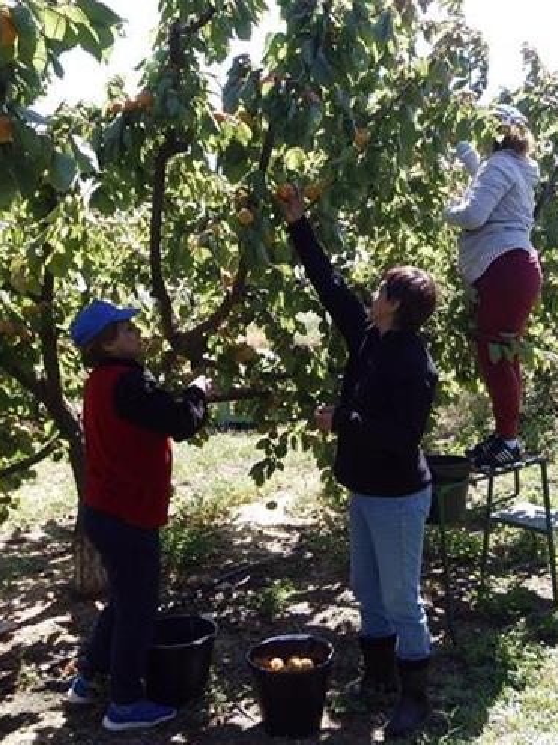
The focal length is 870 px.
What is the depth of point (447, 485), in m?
4.426
